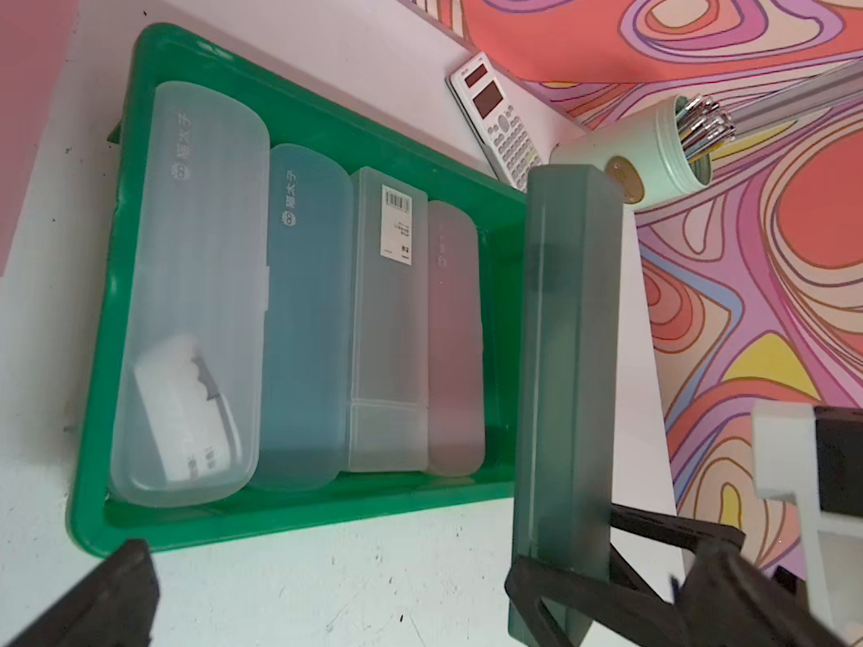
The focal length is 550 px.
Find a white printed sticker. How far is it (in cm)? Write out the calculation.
Position in the image: (397, 202)
Edges: (396, 190), (396, 260)
Apparent size = 260 − 190 = 70 px
Real size ≈ 5.3 cm
Distance = focal length × real size ÷ apparent size = 550 × 5.3 ÷ 70 = 41.6 cm
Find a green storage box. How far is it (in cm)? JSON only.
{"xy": [304, 120], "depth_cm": 36.7}
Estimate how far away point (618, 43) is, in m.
0.671
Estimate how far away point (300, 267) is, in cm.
37.4
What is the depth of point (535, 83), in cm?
73.0
